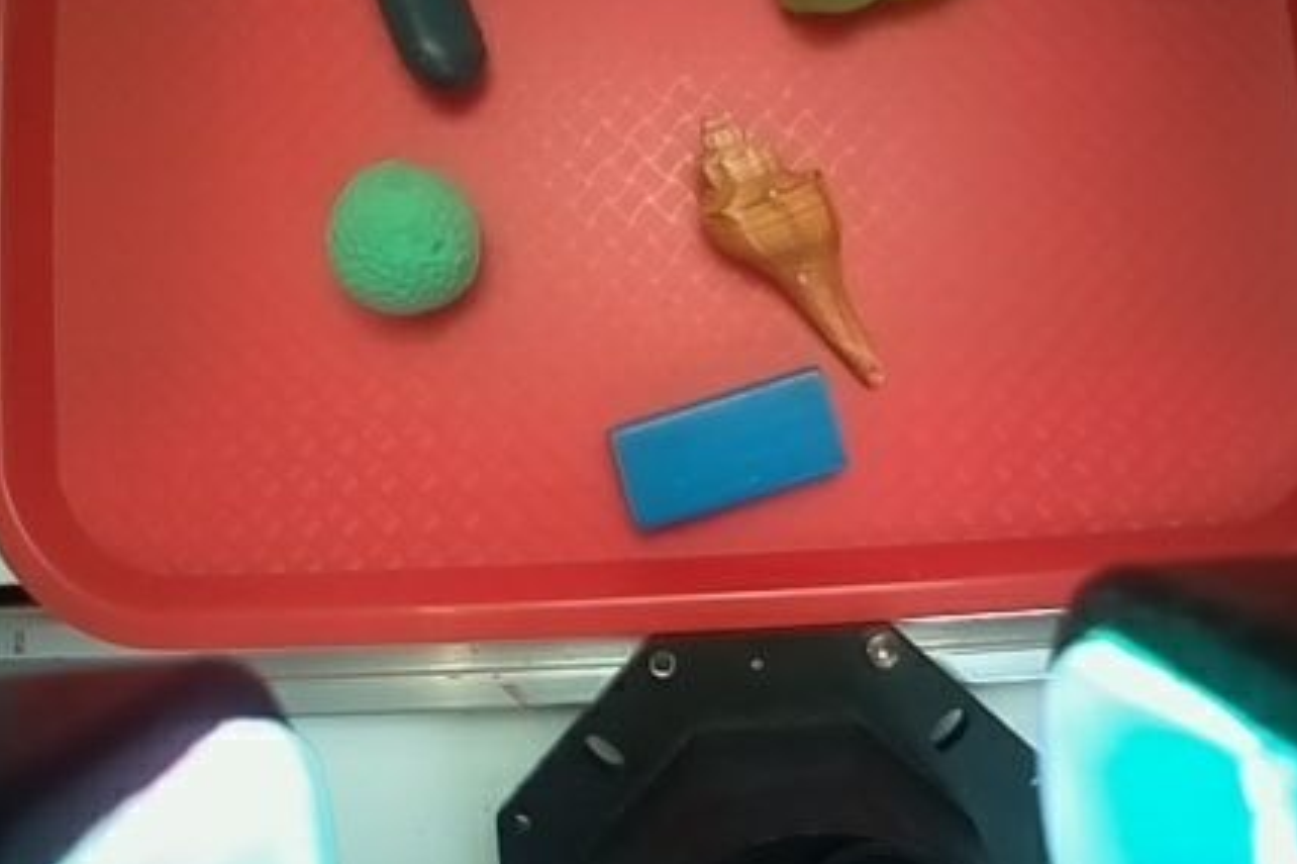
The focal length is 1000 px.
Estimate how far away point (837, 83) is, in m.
0.296
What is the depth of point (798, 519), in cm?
28.8
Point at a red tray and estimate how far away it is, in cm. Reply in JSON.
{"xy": [50, 231], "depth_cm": 28.4}
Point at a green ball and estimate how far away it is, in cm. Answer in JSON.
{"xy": [404, 234], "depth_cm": 25.4}
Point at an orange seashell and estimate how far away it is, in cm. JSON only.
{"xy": [789, 237], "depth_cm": 26.7}
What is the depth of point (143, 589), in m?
0.275
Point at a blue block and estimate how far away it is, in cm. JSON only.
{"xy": [728, 450], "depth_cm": 27.5}
